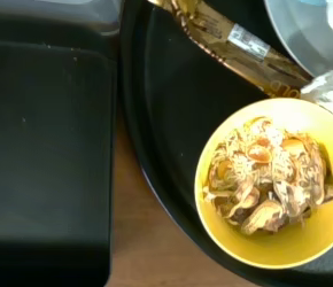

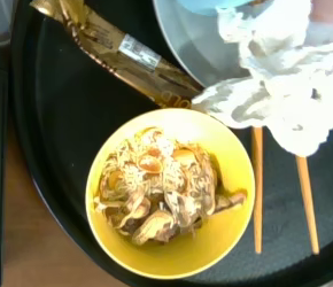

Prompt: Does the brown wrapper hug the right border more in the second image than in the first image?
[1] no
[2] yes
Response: 1

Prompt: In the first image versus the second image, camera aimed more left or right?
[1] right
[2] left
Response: 2

